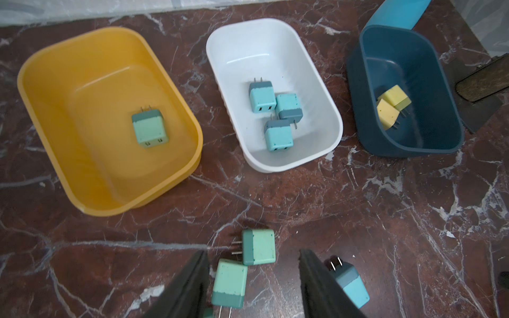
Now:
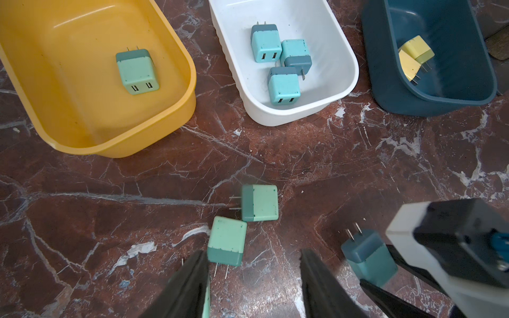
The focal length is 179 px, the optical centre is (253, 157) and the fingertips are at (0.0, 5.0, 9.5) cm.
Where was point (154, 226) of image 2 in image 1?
[164, 270]
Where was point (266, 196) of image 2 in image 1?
[264, 241]
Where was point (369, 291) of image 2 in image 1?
out of view
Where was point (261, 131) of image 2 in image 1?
[259, 177]
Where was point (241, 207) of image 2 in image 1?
[243, 251]
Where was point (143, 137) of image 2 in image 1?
[158, 193]
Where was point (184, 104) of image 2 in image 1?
[194, 164]
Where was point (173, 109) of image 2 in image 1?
[185, 170]
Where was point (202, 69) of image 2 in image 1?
[206, 121]
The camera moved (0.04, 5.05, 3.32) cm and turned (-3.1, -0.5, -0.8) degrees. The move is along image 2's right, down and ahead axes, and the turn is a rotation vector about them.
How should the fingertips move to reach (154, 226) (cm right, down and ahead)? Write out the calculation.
Same point in image 1: (164, 270)
Lens distortion: small, but non-square pixels can throw off triangulation
Estimated depth ≈ 22.1 cm
Right of the camera ≈ -12.2 cm
Down from the camera ≈ 8.0 cm
Offset = (right, down, depth) - fingertips = (-12.2, 8.0, 22.1) - (0.0, 5.0, 9.5) = (-12.2, 3.0, 12.6) cm
Is that point where the fingertips would close? no
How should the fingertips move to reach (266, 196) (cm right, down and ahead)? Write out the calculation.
Same point in image 1: (264, 241)
Lens distortion: small, but non-square pixels can throw off triangulation
Estimated depth ≈ 22.1 cm
Right of the camera ≈ 1.7 cm
Down from the camera ≈ 4.5 cm
Offset = (right, down, depth) - fingertips = (1.7, 4.5, 22.1) - (0.0, 5.0, 9.5) = (1.7, -0.5, 12.6) cm
Is that point where the fingertips would close? no
